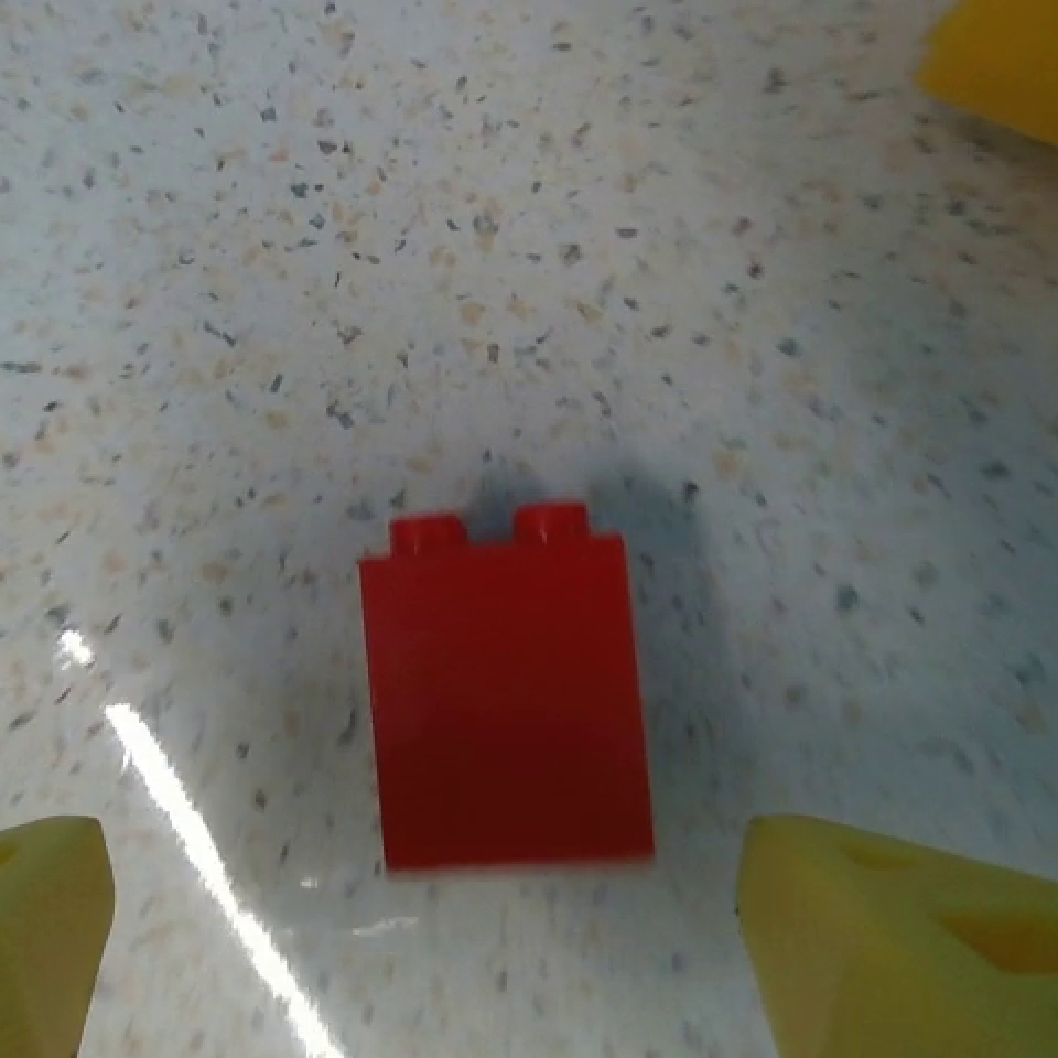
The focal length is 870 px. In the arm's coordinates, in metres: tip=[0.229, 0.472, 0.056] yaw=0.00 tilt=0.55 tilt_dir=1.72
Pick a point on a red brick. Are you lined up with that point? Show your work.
Red brick: at (510, 693)
Where the gripper would land: (429, 834)
Error right in the image ≈ 0.010 m
Error up in the image ≈ 0.017 m
Image right, in the arm's axes = (cos(yaw), sin(yaw)) = (cos(0.00), sin(0.00)) = (1.000, 0.000)
Image up, in the arm's axes = (-sin(yaw), cos(yaw)) = (0.000, 1.000)
Move = error right · image right + error up · image up = 0.010 · (1.000, 0.000) + 0.017 · (0.000, 1.000) = (0.010, 0.017) m
Target = tip + move = (0.229, 0.472) + (0.010, 0.017) = (0.239, 0.489) m
Distance to move = √(0.010² + 0.017²) = 0.01972 m
Lined up (within 0.02 m)? 0.01972 < 0.02, so yes
